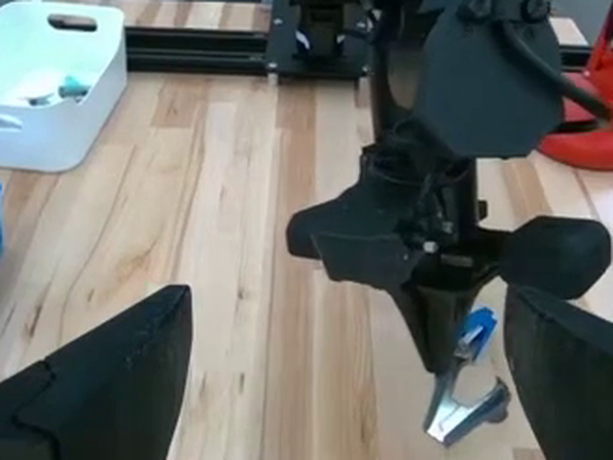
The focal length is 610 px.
Q1. If I drew a straight line from the table seen at (312, 405) to the point at (159, 393), how long would it be? Round it. Tell me briefly.
A1. It's about 35 centimeters.

Q2. How much distance separates the camera from the table seen at (312, 405)? Round it. Tell me briefly.
A2. Maybe 42 centimeters.

Q3. Please report the distance between the lens and the point at (71, 168). Round it. Tell me briefly.
A3. It's roughly 58 centimeters from the lens.

Q4. Is the point at (81, 40) nearer to the point the photo was taken from than the point at (366, 257)? Answer yes or no.
A4. No

Q5. Find the distance between the point at (41, 108) and the camera. Round it. Tell me briefly.
A5. Roughly 52 centimeters from the viewpoint.

Q6. Along the viewing direction, how far away is the point at (110, 440)? Round it. Tell me briefly.
A6. The point at (110, 440) sits about 7 centimeters away.

Q7. how far away is the point at (41, 108) from the point at (235, 218)
Round it. Tell me briefly.
A7. The distance is about 20 centimeters.

Q8. Would you say the point at (159, 393) sits under 4 centimeters away from the camera? Answer yes or no.
A8. No

